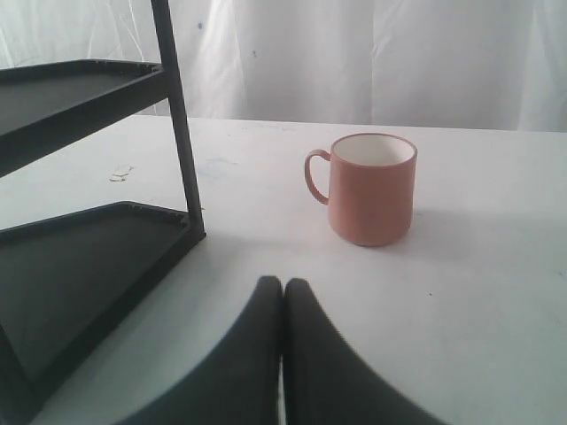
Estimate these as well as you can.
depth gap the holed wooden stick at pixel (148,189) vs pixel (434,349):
no holed wooden stick visible
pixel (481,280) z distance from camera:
39 cm
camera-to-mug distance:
40 cm
